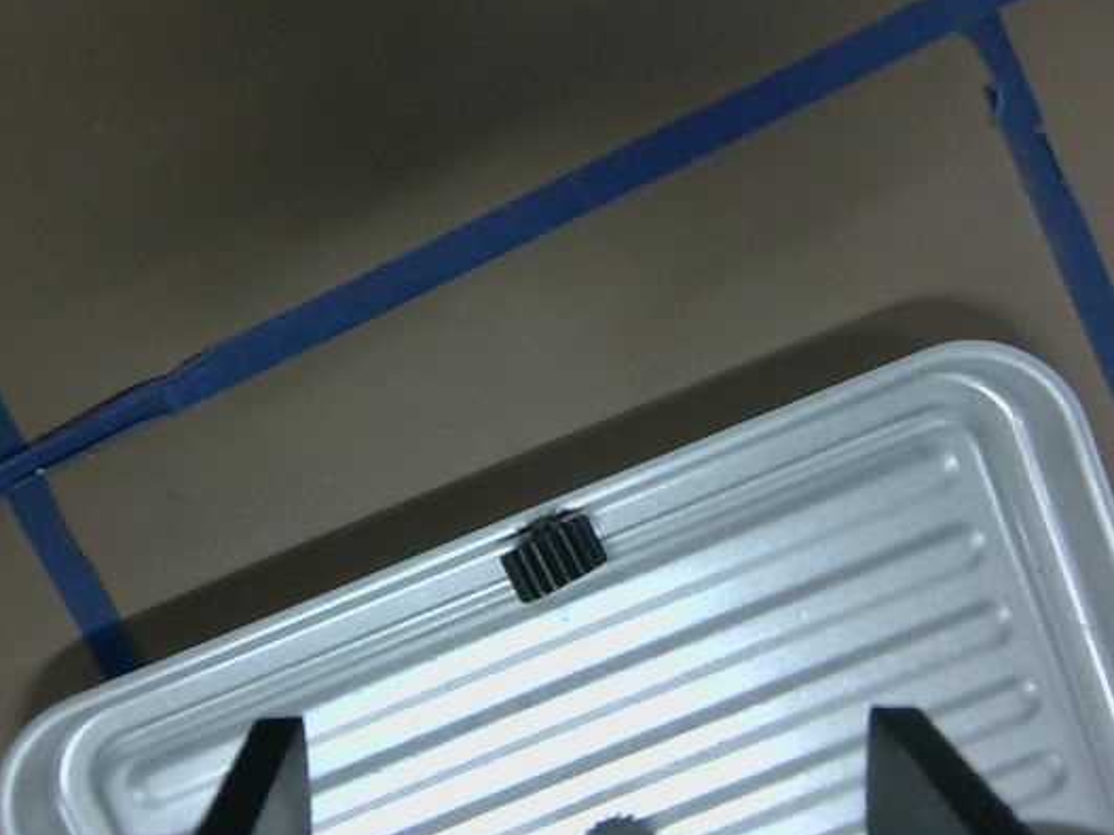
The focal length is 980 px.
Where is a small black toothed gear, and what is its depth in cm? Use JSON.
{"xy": [554, 561], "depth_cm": 21.7}
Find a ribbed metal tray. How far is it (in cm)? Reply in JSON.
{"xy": [884, 493], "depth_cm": 22.3}
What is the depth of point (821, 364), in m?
0.223
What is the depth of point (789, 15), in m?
0.217
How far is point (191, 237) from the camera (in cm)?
21.9
